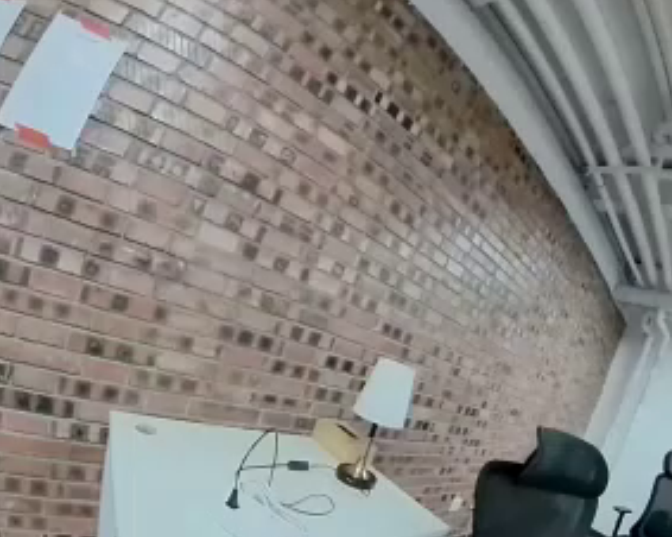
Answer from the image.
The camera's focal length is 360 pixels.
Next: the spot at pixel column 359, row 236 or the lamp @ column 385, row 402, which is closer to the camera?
the lamp @ column 385, row 402
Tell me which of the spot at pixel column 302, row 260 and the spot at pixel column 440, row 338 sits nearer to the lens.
Closer: the spot at pixel column 302, row 260
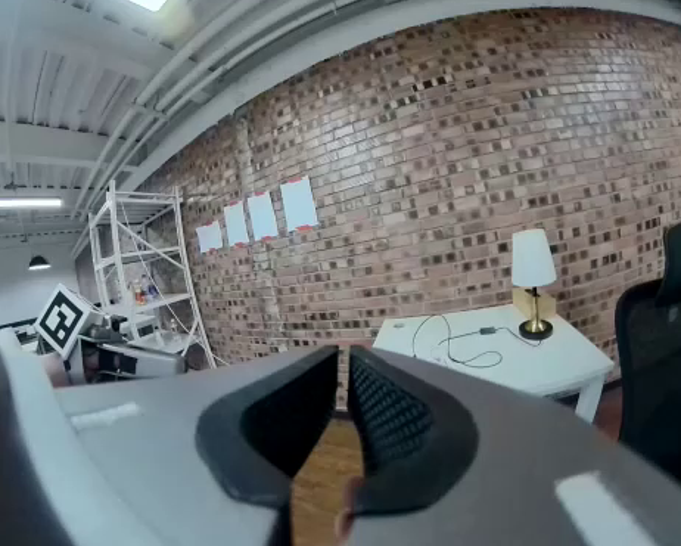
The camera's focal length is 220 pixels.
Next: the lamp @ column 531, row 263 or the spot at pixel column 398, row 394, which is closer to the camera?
the spot at pixel column 398, row 394
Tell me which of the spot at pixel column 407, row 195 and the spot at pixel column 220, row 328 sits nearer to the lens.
Closer: the spot at pixel column 407, row 195
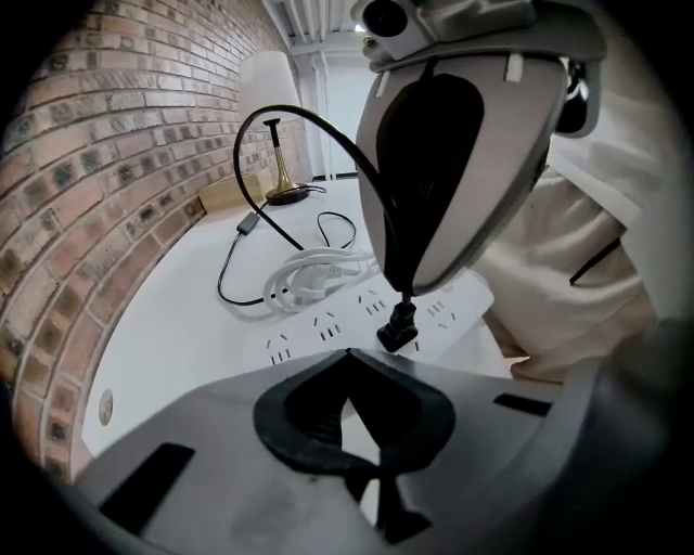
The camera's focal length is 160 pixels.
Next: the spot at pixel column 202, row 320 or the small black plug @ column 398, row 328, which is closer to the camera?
the small black plug @ column 398, row 328
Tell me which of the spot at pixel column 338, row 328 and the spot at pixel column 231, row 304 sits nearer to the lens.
Closer: the spot at pixel column 338, row 328
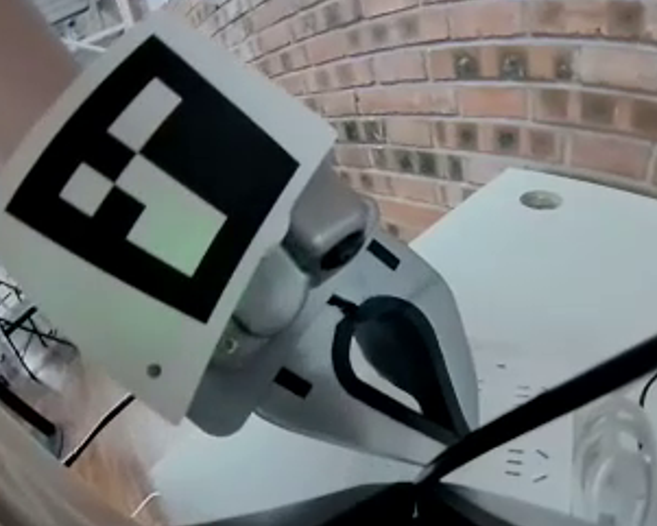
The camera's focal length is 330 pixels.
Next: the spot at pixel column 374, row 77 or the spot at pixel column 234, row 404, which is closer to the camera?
the spot at pixel column 234, row 404
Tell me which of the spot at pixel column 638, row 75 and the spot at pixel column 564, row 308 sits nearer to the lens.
Closer: the spot at pixel column 564, row 308
